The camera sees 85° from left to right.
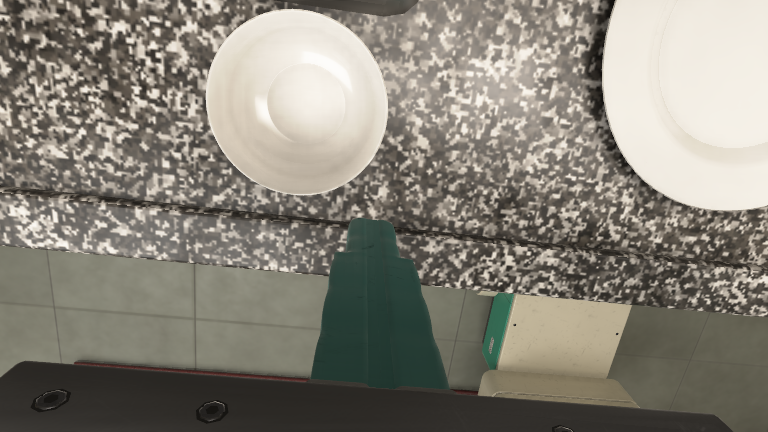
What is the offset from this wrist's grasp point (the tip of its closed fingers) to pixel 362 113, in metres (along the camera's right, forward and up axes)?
(-0.009, 0.108, 0.090)

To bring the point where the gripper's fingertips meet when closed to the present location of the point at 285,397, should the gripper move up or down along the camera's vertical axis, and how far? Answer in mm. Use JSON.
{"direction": "down", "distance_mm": 18}

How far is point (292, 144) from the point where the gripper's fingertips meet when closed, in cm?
15.2

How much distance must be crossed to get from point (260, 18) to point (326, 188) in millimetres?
116

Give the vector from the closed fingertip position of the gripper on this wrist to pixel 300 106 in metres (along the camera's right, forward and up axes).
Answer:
(-0.057, 0.111, 0.096)

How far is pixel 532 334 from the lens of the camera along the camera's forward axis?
1230 mm

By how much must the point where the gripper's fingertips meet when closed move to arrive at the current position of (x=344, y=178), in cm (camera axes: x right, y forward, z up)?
(-2.1, 9.1, 4.0)

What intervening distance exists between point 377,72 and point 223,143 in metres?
0.115

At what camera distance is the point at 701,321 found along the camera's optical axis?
1507mm

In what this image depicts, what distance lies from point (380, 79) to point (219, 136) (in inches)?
4.54

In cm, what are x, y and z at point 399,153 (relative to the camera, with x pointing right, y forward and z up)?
(1.3, 34.1, 5.1)

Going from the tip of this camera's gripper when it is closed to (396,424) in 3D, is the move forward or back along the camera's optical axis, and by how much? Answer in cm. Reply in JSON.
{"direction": "back", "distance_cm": 13.9}

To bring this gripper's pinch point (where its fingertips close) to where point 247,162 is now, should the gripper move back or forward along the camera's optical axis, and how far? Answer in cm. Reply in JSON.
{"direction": "forward", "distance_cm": 9.1}

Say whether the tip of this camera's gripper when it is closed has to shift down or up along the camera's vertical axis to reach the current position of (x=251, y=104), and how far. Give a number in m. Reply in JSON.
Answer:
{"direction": "up", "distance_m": 0.096}

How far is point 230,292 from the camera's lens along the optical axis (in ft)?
4.544

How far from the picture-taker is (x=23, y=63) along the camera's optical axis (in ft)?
1.009

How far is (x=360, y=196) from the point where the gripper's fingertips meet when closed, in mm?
146

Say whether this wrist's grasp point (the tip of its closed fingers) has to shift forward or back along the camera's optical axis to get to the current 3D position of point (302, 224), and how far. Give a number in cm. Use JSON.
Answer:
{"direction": "forward", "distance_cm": 13.8}

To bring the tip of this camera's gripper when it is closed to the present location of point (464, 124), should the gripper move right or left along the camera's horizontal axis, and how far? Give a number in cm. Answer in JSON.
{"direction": "right", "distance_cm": 7.2}

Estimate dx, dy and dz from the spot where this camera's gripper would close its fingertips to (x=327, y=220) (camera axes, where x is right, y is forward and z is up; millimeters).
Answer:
(-41, 146, 9)
